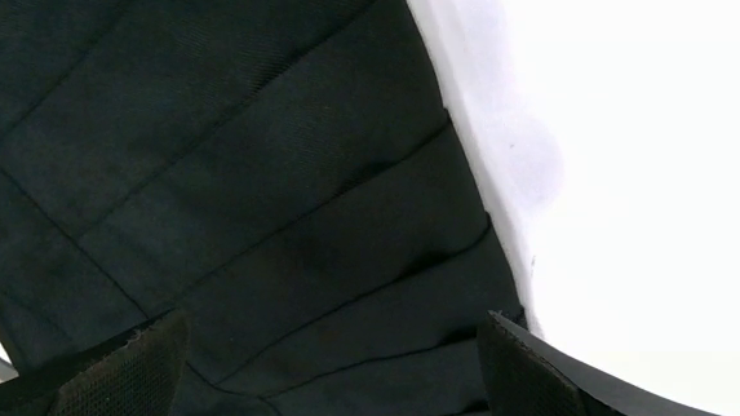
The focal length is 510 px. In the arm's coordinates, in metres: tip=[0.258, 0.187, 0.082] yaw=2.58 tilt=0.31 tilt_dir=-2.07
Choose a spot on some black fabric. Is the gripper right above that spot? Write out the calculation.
Black fabric: pixel (208, 132)
Where the gripper would land: (340, 229)
Offset right in the image: about -0.045 m
Offset up in the image: about 0.039 m
Image right, in the arm's axes = (cos(yaw), sin(yaw)) = (cos(2.58), sin(2.58)) = (-0.846, 0.533)
Image up, in the arm's axes = (-sin(yaw), cos(yaw)) = (-0.533, -0.846)
Move = offset right * image right + offset up * image up = -0.045 * (-0.846, 0.533) + 0.039 * (-0.533, -0.846) = (0.017, -0.057) m
Target = tip + move = (0.258, 0.187) + (0.017, -0.057) = (0.275, 0.130) m
Distance to move = sqrt(0.017^2 + (-0.057)^2) = 0.059 m
Lined up (within 0.02 m)? 0.059 >= 0.02, so no
